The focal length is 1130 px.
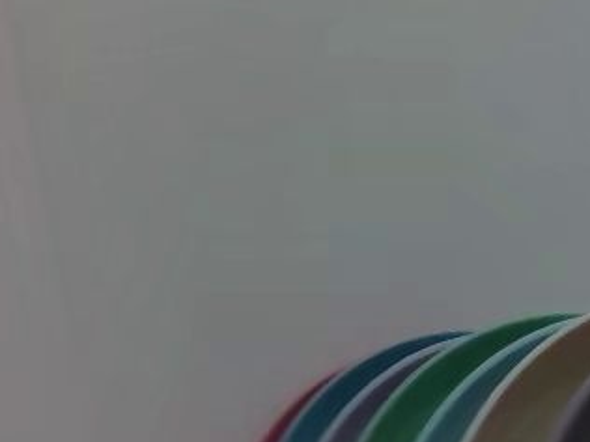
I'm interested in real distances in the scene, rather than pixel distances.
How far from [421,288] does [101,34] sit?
162 millimetres

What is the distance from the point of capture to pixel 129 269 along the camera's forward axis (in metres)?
0.431

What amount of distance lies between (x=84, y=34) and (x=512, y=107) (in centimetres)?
18.0

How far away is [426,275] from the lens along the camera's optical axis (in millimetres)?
463

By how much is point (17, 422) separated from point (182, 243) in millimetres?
88

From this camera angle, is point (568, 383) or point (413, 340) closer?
point (568, 383)

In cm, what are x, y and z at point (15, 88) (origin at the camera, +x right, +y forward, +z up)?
(-10.4, 42.7, 5.0)

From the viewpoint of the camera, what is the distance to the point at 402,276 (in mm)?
461

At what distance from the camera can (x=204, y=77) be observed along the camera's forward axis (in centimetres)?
44.7

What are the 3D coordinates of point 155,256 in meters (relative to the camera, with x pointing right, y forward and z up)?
(-0.053, 0.434, -0.014)

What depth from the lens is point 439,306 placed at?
46.3cm

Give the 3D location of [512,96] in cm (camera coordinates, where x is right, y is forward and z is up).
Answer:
(9.2, 48.1, 5.3)

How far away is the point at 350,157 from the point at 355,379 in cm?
10.0

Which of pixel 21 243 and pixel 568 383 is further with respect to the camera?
pixel 21 243

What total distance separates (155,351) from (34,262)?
56 mm

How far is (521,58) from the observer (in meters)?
0.484

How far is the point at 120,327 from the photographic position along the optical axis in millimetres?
428

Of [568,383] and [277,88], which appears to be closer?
[568,383]

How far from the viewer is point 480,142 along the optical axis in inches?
18.72

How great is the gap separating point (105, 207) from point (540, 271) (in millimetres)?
181

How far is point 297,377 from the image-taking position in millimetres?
444
